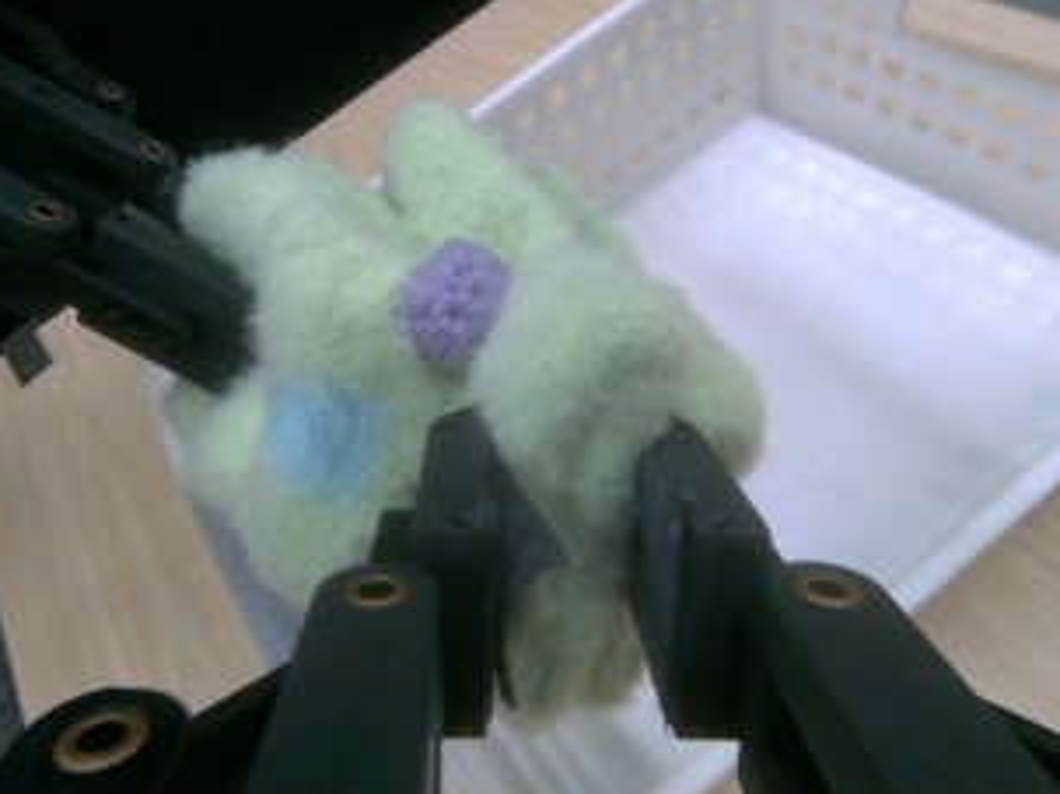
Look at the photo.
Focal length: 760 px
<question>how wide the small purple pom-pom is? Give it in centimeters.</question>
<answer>1.1 cm</answer>
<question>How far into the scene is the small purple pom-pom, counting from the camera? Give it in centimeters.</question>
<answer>9.6 cm</answer>
